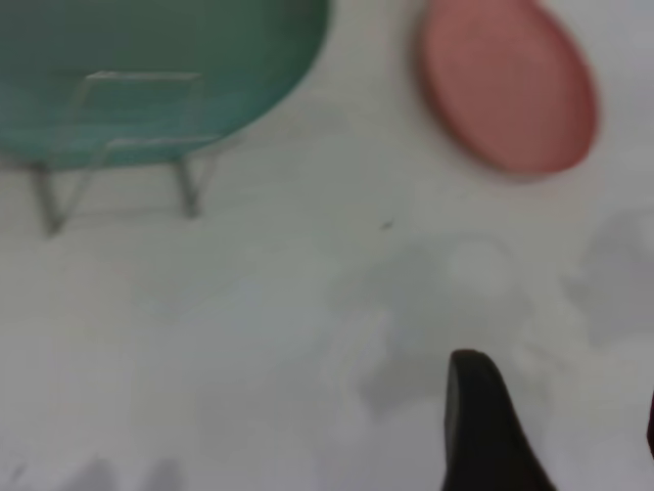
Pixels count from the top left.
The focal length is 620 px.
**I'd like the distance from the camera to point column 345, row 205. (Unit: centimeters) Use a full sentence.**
The range from the camera to point column 345, row 205 is 48 cm.

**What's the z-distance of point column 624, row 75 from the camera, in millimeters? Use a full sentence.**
Point column 624, row 75 appears at a camera distance of 717 mm.

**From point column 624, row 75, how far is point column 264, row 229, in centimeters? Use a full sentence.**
A straight line from point column 624, row 75 to point column 264, row 229 would be 51 cm long.

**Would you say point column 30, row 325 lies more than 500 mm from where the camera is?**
No.

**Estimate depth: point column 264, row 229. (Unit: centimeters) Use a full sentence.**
Measured from the camera, point column 264, row 229 is 44 cm away.

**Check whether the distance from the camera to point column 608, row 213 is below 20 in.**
No.

